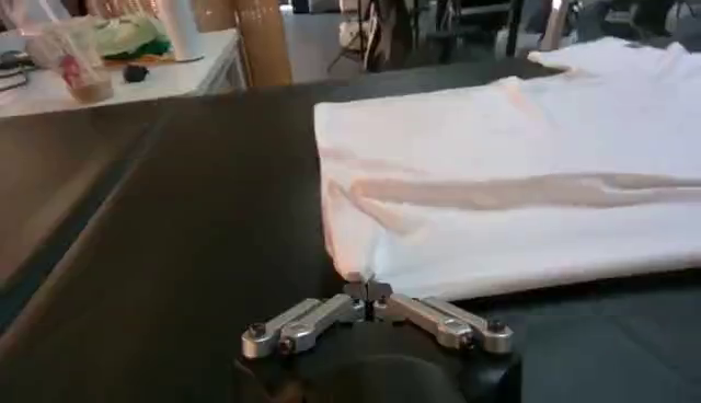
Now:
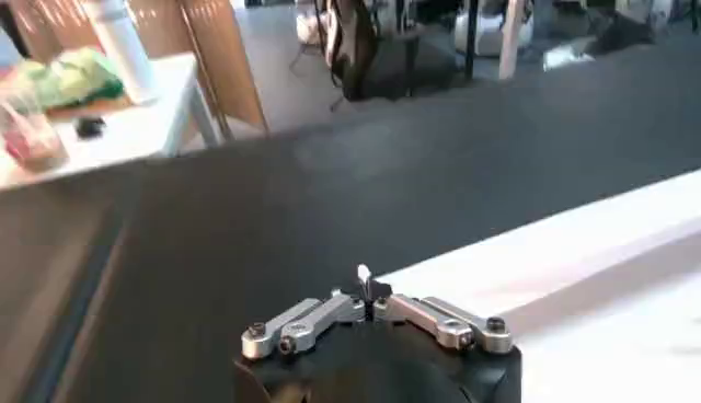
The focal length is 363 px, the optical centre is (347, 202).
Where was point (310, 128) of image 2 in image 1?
[331, 82]
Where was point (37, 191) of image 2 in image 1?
[80, 114]
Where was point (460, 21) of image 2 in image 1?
[501, 34]
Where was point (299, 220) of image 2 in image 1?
[307, 144]
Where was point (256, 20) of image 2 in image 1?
[303, 26]
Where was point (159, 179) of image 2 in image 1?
[188, 111]
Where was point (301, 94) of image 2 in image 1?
hidden
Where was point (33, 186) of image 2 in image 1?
[79, 112]
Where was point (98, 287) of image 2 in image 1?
[121, 179]
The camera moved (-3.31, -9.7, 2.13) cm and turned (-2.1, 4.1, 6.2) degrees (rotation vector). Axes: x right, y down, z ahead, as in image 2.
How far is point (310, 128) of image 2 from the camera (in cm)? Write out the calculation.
Same point in image 1: (331, 82)
Lens distortion: small
Without the rotation = (331, 82) rotated by (2.1, -4.1, -6.2) degrees = (291, 70)
Disparity in y = 70 - 128 = -58 px
Pixels from centre = 70 - 202 = -132 px
Depth = (focal length × move down - pixels from centre × move ahead) / disparity = (363 × (-9.7) - (-132) × 2.13) / (-58) = (-3521.1 - (-281.16)) / (-58) = -3239.94 / (-58) = 55.9 cm
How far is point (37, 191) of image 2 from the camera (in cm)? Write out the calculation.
Same point in image 1: (80, 114)
Lens distortion: small
Without the rotation = (80, 114) rotated by (2.1, -4.1, -6.2) degrees = (26, 127)
Disparity in y = 127 - 191 = -64 px
Pixels from centre = 127 - 202 = -75 px
Depth = (focal length × move down - pixels from centre × move ahead) / disparity = (363 × (-9.7) - (-75) × 2.13) / (-64) = (-3521.1 - (-159.75)) / (-64) = -3361.35 / (-64) = 52.5 cm
